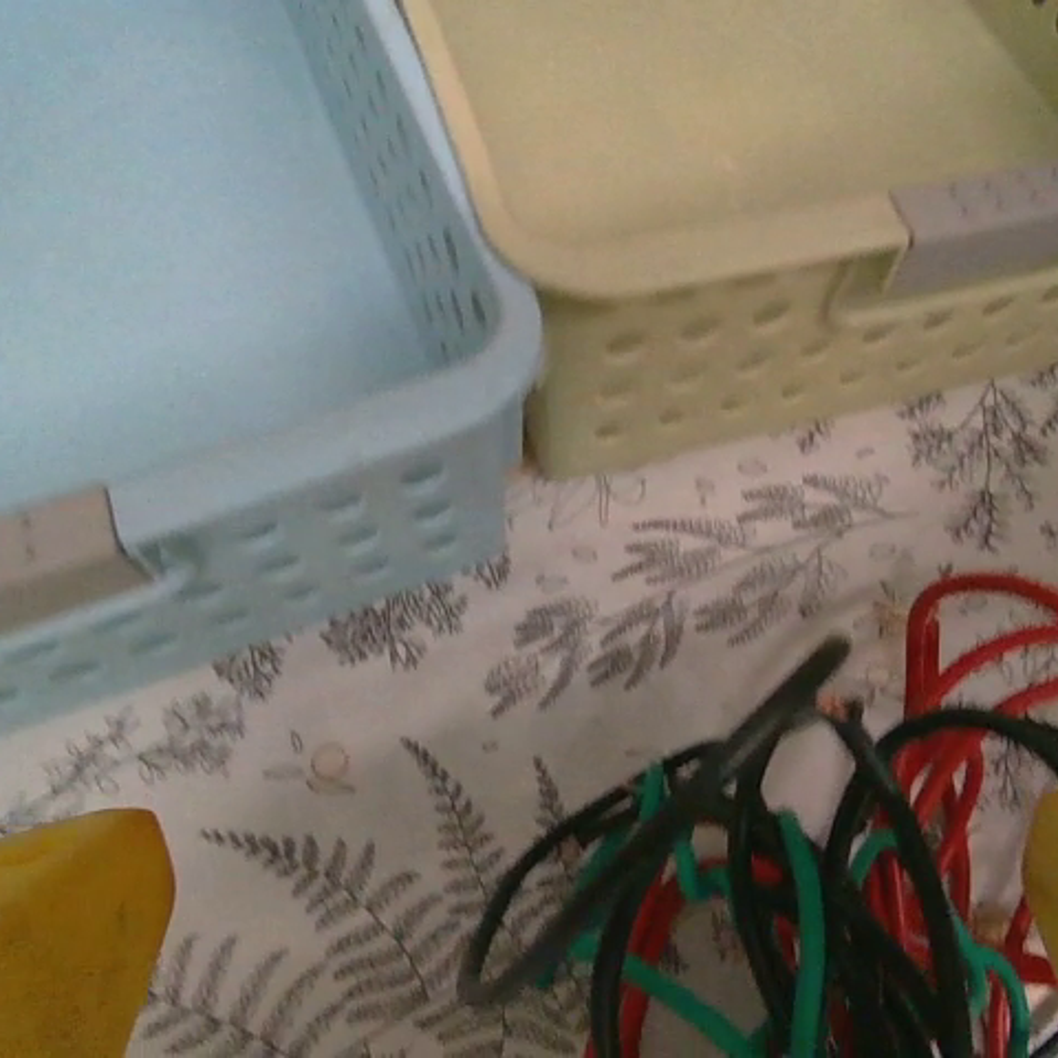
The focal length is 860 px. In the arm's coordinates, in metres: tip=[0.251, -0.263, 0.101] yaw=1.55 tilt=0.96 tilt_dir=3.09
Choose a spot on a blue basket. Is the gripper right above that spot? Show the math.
Blue basket: pixel (181, 270)
Where the gripper would land: (575, 913)
Gap right in the picture ≈ -0.108 m
Gap up in the picture ≈ 0.161 m
Picture right, in the arm's axes = (cos(yaw), sin(yaw)) = (cos(1.55), sin(1.55)) = (0.021, 1.000)
Picture up, in the arm's axes = (-sin(yaw), cos(yaw)) = (-1.000, 0.021)
Move = gap right × picture right + gap up × picture up = -0.108 × (0.021, 1.000) + 0.161 × (-1.000, 0.021) = (-0.163, -0.105) m
Target = tip + move = (0.251, -0.263) + (-0.163, -0.105) = (0.088, -0.368) m
Distance to move = √((-0.163)² + (-0.105)²) = 0.194 m
Lined up (within 0.02 m)? 0.194 ≥ 0.02, so no
